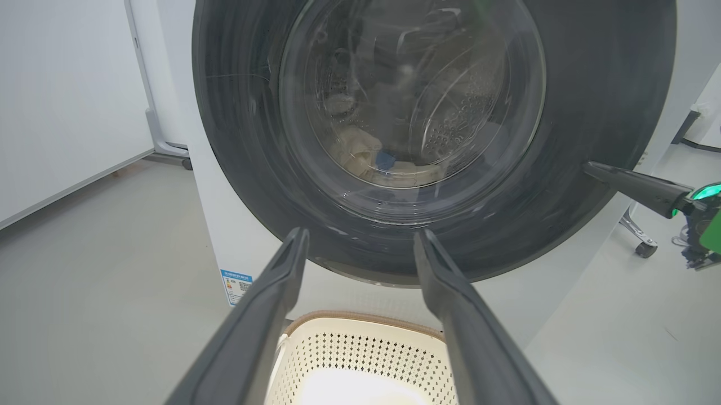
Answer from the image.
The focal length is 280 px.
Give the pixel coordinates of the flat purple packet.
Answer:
I don't see any flat purple packet in this image.
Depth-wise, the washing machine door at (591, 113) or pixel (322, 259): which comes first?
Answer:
the washing machine door at (591, 113)
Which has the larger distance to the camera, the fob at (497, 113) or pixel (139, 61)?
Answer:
I don't see any fob in this image.
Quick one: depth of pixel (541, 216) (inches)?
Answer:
12.4 in
